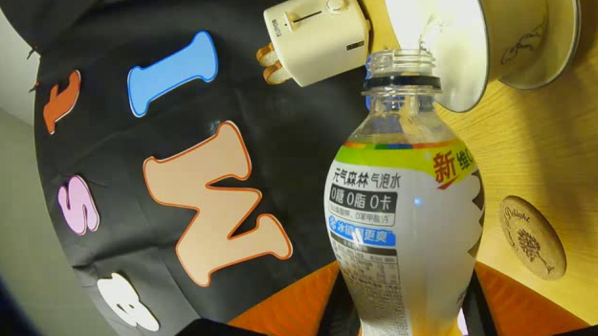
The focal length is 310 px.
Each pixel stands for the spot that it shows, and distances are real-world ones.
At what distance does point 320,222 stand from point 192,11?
2.262 ft

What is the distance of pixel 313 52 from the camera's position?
46.0 centimetres

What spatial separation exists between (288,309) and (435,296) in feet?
0.168

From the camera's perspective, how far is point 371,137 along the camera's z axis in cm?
9.2

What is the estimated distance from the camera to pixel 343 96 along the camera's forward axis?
711mm

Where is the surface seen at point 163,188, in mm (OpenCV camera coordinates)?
(-374, 66, 771)

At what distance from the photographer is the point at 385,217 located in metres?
0.082

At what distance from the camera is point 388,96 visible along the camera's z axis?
0.093 m

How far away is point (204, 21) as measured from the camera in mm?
696

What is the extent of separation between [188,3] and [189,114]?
13.10 inches

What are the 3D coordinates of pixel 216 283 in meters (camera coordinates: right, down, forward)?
(-0.241, 0.339, 0.746)

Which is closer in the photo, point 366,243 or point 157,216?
point 366,243

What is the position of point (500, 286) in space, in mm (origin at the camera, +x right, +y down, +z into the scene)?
(71, 55, 91)

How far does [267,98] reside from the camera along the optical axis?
736 mm

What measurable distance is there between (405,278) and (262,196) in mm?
668

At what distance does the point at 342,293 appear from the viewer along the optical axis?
113 millimetres

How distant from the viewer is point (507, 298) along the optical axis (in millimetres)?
82

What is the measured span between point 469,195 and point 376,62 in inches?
2.30

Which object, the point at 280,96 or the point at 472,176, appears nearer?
the point at 472,176

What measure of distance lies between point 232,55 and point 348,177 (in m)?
0.720

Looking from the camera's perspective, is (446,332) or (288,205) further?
(288,205)
